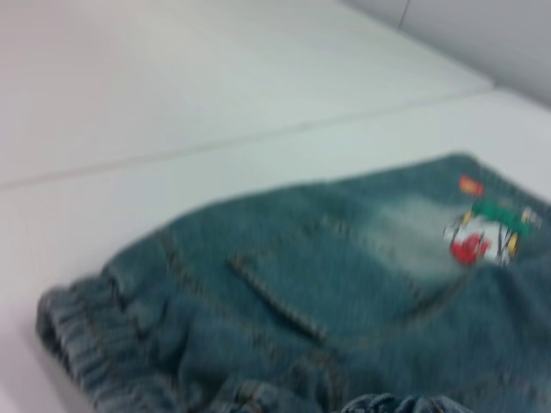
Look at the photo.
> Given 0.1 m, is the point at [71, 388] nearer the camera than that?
No.
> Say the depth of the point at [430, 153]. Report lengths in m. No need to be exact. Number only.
0.61
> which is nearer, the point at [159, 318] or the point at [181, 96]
point at [159, 318]
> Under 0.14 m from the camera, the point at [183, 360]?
No.
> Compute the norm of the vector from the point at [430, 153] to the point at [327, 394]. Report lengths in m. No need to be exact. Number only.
0.40
